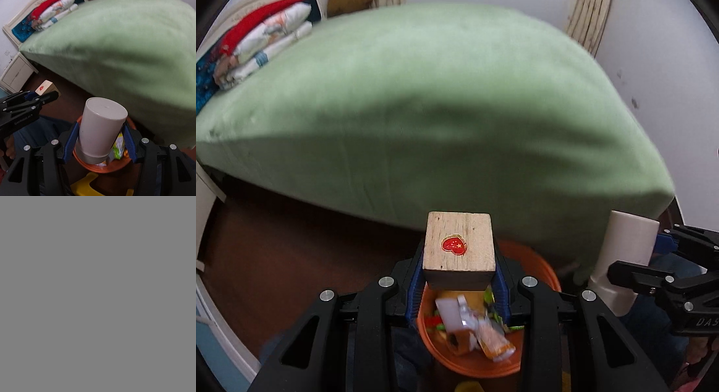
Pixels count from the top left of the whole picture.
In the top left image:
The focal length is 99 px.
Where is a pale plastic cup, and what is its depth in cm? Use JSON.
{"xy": [101, 128], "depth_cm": 9.1}
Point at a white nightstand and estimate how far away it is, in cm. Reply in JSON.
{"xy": [17, 70], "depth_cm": 105.0}
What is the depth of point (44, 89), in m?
0.16
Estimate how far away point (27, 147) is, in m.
0.06
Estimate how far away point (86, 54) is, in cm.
21.2
